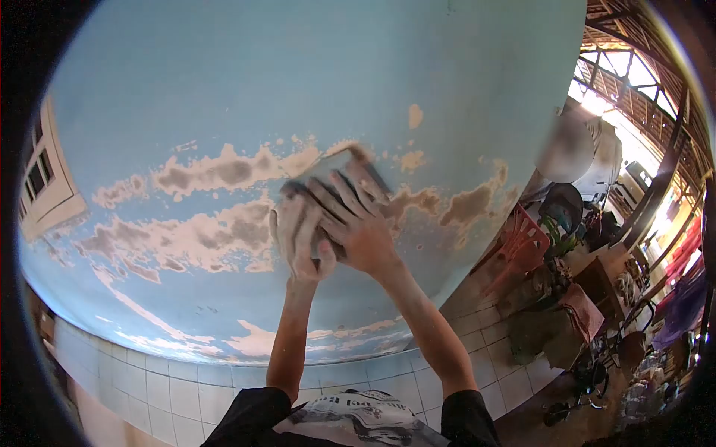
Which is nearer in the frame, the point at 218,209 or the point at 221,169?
the point at 221,169

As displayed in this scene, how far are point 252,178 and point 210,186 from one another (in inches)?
2.46

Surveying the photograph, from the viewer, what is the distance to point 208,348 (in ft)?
2.55

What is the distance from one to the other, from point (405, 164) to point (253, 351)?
1007mm

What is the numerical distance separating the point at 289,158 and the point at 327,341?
0.77 m

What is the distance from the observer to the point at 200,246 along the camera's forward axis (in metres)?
0.32

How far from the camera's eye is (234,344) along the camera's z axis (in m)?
0.75

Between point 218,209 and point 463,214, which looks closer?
point 218,209

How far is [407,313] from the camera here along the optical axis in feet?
1.09

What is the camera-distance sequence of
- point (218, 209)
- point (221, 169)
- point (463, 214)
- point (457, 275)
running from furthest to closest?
1. point (457, 275)
2. point (463, 214)
3. point (218, 209)
4. point (221, 169)

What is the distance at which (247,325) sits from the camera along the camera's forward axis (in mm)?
591

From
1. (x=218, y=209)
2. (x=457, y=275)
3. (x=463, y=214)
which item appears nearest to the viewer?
(x=218, y=209)

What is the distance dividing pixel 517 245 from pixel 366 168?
1559 millimetres

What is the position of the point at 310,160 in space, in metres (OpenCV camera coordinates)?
(-0.071, -0.082, 0.259)

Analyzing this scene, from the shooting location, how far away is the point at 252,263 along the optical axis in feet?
1.25

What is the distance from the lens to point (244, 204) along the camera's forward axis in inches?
11.20

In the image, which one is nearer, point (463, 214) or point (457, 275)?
point (463, 214)

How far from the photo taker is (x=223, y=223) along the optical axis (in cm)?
29.9

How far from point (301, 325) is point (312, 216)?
20.8cm

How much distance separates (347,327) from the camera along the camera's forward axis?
73.5 cm

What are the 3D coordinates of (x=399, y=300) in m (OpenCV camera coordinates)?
(0.044, 0.108, 0.331)

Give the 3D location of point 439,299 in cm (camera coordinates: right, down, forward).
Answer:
(22.3, 22.9, 69.5)

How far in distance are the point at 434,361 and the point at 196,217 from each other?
0.45 metres
